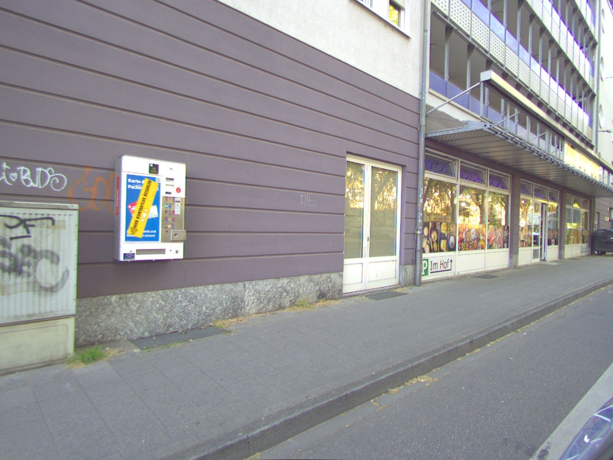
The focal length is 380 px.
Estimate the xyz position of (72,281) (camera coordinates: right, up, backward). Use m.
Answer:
(-2.11, -0.45, -3.41)

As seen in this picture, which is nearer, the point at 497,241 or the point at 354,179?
the point at 354,179

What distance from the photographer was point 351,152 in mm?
6769

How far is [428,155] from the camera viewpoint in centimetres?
966

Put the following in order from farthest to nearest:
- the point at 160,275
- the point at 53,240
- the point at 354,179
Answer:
the point at 354,179
the point at 160,275
the point at 53,240

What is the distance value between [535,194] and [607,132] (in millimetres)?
14049

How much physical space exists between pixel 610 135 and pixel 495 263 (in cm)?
1940

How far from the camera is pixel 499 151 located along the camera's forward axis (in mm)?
9944

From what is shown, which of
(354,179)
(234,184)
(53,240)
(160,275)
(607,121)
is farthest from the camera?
(607,121)

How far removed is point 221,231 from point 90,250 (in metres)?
1.52

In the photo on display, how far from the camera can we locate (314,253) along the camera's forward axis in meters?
6.03

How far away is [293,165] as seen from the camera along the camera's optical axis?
224 inches

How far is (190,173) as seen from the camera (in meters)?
4.54

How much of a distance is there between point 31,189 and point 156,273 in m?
1.42

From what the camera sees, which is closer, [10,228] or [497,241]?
[10,228]

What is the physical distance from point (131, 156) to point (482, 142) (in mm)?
8012

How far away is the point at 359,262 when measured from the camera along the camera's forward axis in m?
7.06

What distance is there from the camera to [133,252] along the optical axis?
3.81 metres

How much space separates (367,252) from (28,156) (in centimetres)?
542

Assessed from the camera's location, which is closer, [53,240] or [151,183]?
[53,240]

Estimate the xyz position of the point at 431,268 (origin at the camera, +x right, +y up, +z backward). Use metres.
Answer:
(2.93, -0.87, -8.94)

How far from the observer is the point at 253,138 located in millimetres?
5162

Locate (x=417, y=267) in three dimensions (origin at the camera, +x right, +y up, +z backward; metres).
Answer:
(2.38, -0.78, -8.22)
